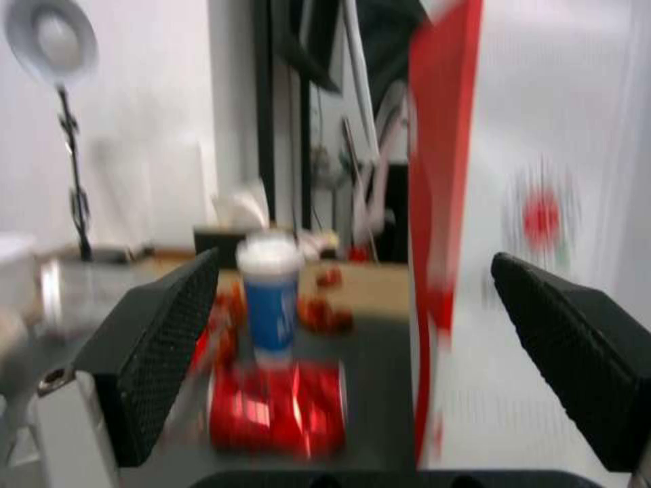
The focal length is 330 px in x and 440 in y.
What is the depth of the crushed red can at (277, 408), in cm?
32.8
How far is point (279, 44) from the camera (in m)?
0.856
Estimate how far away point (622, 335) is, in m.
0.076
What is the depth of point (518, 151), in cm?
19.2
